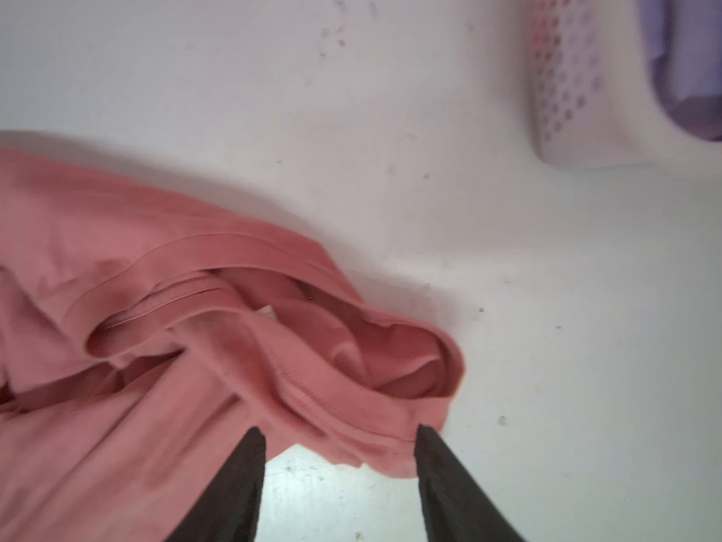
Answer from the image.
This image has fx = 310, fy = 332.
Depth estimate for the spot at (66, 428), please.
0.17 m.
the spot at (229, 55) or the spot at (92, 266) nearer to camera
Pretty sure it's the spot at (92, 266).
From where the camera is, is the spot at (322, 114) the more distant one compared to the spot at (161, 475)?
Yes.
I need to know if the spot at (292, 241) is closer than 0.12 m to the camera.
No.
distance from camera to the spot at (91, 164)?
I'd say 0.21 m.
